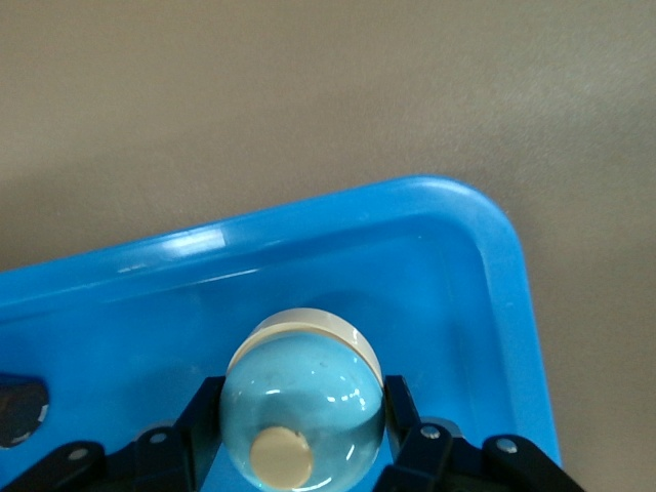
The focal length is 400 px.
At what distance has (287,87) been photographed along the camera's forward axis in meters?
0.174

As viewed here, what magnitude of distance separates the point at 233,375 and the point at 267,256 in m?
0.050

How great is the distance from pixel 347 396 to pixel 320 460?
21mm

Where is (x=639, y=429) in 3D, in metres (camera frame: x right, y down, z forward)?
(0.135, 0.080, 0.173)

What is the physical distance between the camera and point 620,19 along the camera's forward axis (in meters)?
0.154

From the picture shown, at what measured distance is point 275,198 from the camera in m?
0.180

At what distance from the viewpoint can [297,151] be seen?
0.177 m

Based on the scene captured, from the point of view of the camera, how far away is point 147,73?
0.181m

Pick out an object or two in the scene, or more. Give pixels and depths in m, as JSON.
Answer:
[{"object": "blue bell", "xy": [302, 405], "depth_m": 0.121}]

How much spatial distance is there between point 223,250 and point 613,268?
16.1 cm

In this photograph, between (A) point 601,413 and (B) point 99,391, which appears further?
(B) point 99,391

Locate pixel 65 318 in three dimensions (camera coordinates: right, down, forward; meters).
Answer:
(-0.133, 0.036, 0.197)

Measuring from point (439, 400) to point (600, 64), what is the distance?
0.509 ft

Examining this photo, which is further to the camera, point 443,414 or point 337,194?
point 443,414

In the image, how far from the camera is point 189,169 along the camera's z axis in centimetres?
18.4

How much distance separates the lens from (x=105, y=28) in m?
0.181

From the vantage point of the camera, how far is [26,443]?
0.210 metres
